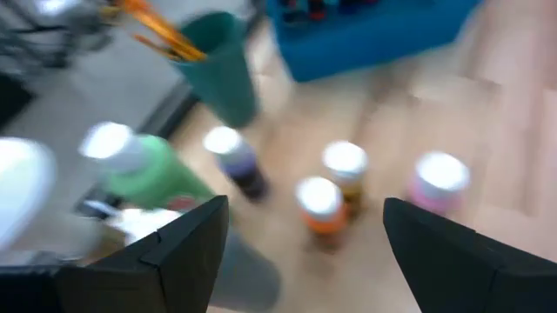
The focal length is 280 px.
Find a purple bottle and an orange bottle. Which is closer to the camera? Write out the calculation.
Purple bottle: at (224, 143), depth ≈ 23.6 cm
Orange bottle: at (318, 192), depth ≈ 19.6 cm
Depths: 19.6 < 23.6
Closer: orange bottle
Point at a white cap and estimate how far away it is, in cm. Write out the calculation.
Location: (110, 144)
Edge pixels: (106, 167), (128, 127)
Apparent size = √((128 - 106)² + (167 - 127)²) = 46 px
True size ≈ 2.9 cm
Distance from the camera = focal length × true size / apparent size = 280 × 2.9 / 46 = 17.7 cm
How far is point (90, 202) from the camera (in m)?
0.34
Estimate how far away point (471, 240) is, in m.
0.07
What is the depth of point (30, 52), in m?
2.21
